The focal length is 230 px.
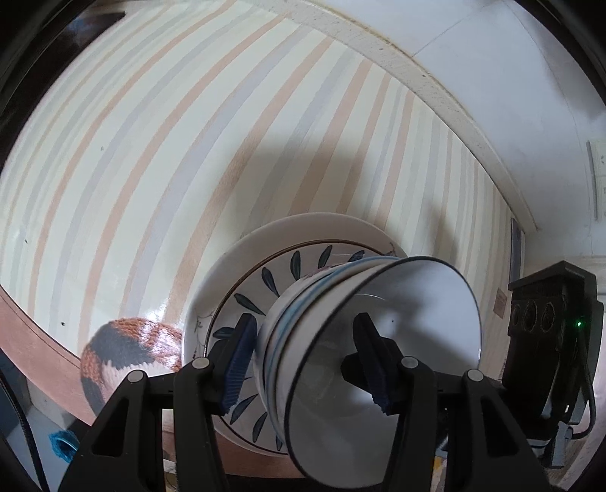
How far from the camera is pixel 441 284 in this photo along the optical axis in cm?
9.9

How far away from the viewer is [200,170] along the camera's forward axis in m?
0.163

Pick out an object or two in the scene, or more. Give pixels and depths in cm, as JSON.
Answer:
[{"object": "striped tablecloth", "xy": [189, 151], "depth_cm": 15.9}]

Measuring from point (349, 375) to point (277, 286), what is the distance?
0.239 ft

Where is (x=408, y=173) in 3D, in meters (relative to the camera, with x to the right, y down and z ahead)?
(0.121, -0.097, 0.242)

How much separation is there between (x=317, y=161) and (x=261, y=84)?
0.101 metres

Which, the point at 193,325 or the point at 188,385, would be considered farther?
the point at 193,325

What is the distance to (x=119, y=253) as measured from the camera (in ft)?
0.454

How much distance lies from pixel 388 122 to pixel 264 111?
15.2cm

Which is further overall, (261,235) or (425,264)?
(261,235)

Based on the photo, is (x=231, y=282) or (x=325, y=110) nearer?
(x=231, y=282)

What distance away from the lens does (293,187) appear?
0.626 feet

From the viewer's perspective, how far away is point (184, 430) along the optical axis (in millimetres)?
44

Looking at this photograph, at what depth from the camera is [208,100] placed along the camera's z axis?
0.163 metres

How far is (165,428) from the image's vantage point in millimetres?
141

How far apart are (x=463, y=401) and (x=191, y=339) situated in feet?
0.465

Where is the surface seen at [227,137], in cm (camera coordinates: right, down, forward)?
(-6.6, -10.1, 17.0)

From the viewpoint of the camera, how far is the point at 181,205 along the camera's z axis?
15.8 centimetres
